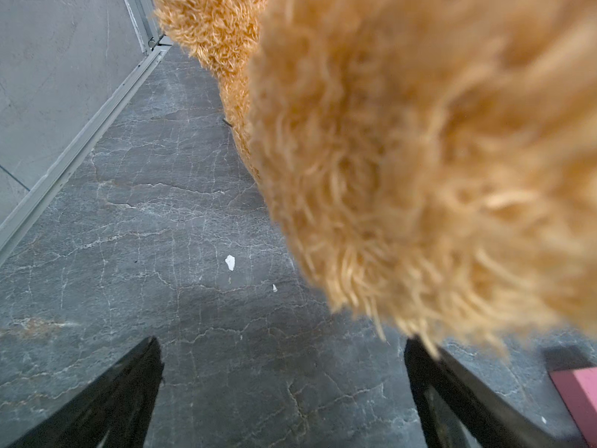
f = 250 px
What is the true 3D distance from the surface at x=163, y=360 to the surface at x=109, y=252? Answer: 81 millimeters.
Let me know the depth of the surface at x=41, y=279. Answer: 152 millimeters.
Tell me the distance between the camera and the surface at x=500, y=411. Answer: 65 millimeters.
